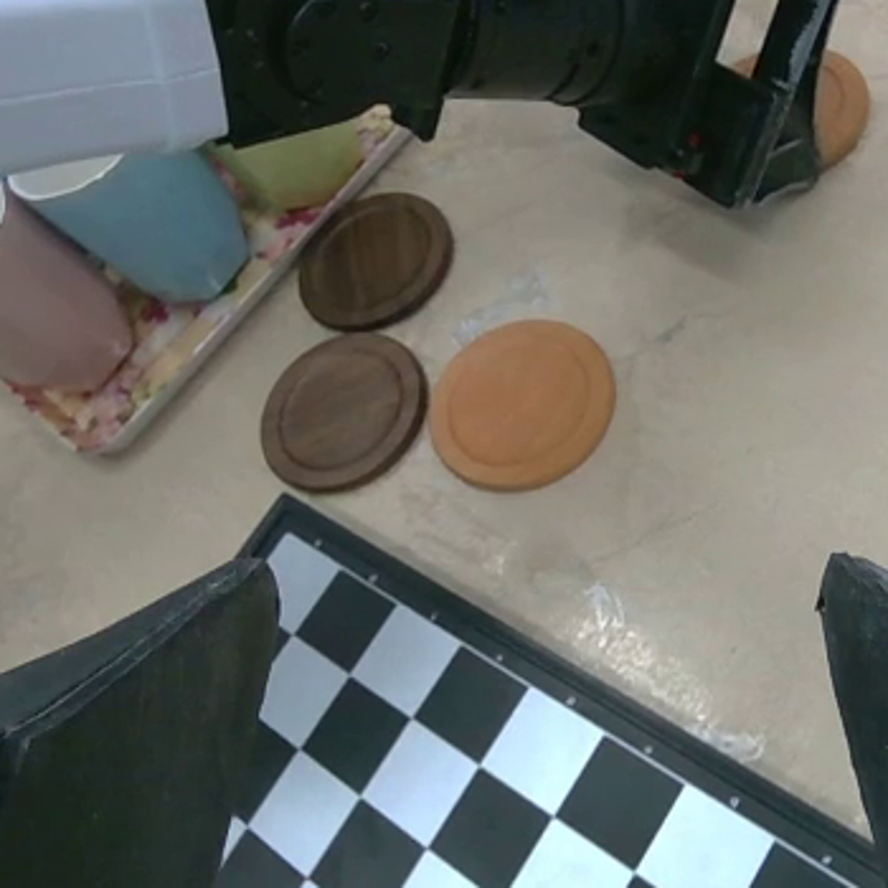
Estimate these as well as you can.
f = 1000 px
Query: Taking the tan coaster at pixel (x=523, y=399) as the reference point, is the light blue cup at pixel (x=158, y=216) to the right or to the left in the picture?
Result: Left.
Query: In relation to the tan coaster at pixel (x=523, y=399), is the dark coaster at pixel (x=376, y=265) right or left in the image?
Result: Left.
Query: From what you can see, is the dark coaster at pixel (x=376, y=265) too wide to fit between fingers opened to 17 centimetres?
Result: No.
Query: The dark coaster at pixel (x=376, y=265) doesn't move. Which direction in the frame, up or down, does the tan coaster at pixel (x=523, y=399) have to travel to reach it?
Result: Up.
